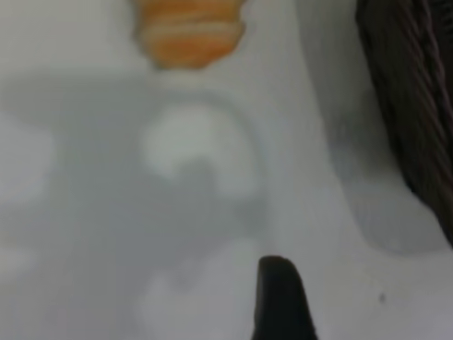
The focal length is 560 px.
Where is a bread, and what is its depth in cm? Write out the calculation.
Position in the image: (190, 44)
Edges: (143, 47), (237, 44)
Apparent size = √((237 - 143)² + (47 - 44)²) = 94 px
True size ≈ 5.2 cm
Distance from the camera = focal length · true size / apparent size = 560 · 5.2 / 94 = 31.0 cm
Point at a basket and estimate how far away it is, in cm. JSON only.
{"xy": [413, 1], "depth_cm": 25.2}
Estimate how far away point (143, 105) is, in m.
0.338
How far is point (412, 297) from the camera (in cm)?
36.6
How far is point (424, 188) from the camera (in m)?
0.299
